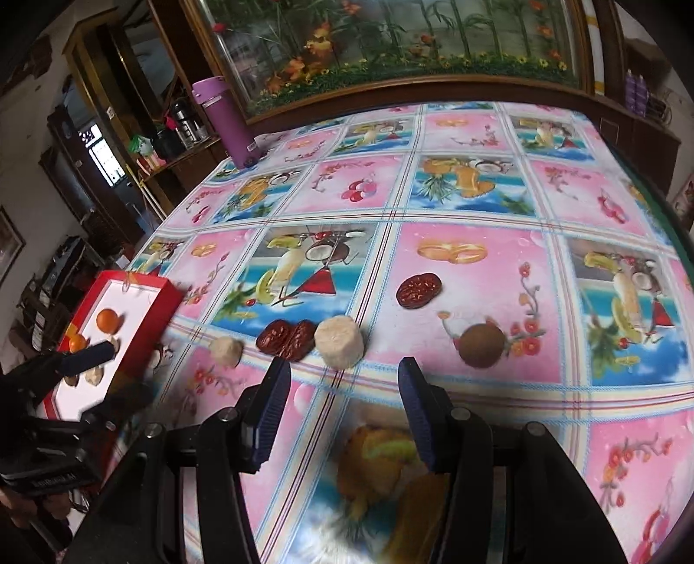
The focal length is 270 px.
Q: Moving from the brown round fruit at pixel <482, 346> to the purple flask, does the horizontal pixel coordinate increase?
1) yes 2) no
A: 2
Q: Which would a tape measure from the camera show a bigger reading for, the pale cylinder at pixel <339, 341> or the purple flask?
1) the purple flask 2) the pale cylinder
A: 1
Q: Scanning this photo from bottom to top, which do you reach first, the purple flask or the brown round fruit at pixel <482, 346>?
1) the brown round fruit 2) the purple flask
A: 1
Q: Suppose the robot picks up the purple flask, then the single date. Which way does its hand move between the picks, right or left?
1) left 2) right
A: 2
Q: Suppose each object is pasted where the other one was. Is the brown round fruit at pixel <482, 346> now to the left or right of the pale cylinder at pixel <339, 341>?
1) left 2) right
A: 1
